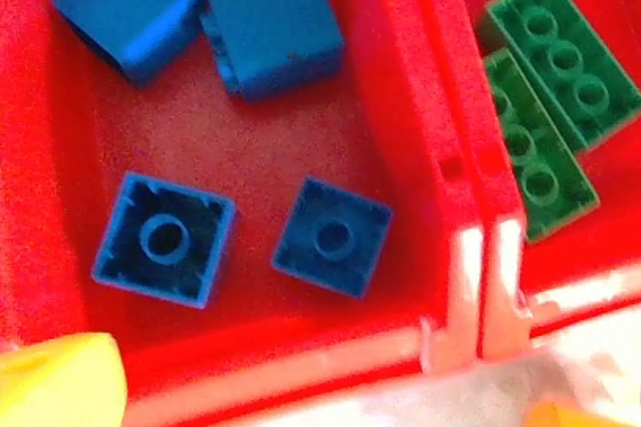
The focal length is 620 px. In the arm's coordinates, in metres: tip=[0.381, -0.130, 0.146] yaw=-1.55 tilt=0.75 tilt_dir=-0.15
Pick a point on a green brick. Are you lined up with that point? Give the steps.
Green brick: at (578, 79)
Where the gripper would land if lowered vertically: (333, 346)
Error right in the picture ≈ 0.088 m
Error up in the picture ≈ 0.094 m
Picture right, in the arm's axes = (cos(yaw), sin(yaw)) = (cos(-1.55), sin(-1.55)) = (0.021, -1.000)
Picture up, in the arm's axes = (-sin(yaw), cos(yaw)) = (1.000, 0.021)
Move = error right * picture right + error up * picture up = 0.088 * (0.021, -1.000) + 0.094 * (1.000, 0.021) = (0.096, -0.086) m
Target = tip + move = (0.381, -0.130) + (0.096, -0.086) = (0.477, -0.216) m
Distance to move = sqrt(0.096^2 + (-0.086)^2) = 0.129 m
Lined up (within 0.02 m)? 0.129 >= 0.02, so no
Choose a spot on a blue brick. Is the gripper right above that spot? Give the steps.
Blue brick: at (271, 29)
Where the gripper would land if lowered vertically: (333, 346)
Error right in the picture ≈ -0.024 m
Error up in the picture ≈ 0.103 m
Picture right, in the arm's axes = (cos(yaw), sin(yaw)) = (cos(-1.55), sin(-1.55)) = (0.021, -1.000)
Picture up, in the arm's axes = (-sin(yaw), cos(yaw)) = (1.000, 0.021)
Move = error right * picture right + error up * picture up = -0.024 * (0.021, -1.000) + 0.103 * (1.000, 0.021) = (0.102, 0.026) m
Target = tip + move = (0.381, -0.130) + (0.102, 0.026) = (0.483, -0.104) m
Distance to move = sqrt(0.102^2 + 0.026^2) = 0.105 m
Lined up (within 0.02 m)? 0.105 >= 0.02, so no
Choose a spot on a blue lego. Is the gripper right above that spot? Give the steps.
Blue lego: at (170, 231)
Where the gripper would land if lowered vertically: (333, 346)
Error right in the picture ≈ -0.049 m
Error up in the picture ≈ 0.033 m
Picture right, in the arm's axes = (cos(yaw), sin(yaw)) = (cos(-1.55), sin(-1.55)) = (0.021, -1.000)
Picture up, in the arm's axes = (-sin(yaw), cos(yaw)) = (1.000, 0.021)
Move = error right * picture right + error up * picture up = -0.049 * (0.021, -1.000) + 0.033 * (1.000, 0.021) = (0.032, 0.050) m
Target = tip + move = (0.381, -0.130) + (0.032, 0.050) = (0.413, -0.080) m
Distance to move = sqrt(0.032^2 + 0.050^2) = 0.059 m
Lined up (within 0.02 m)? 0.059 >= 0.02, so no
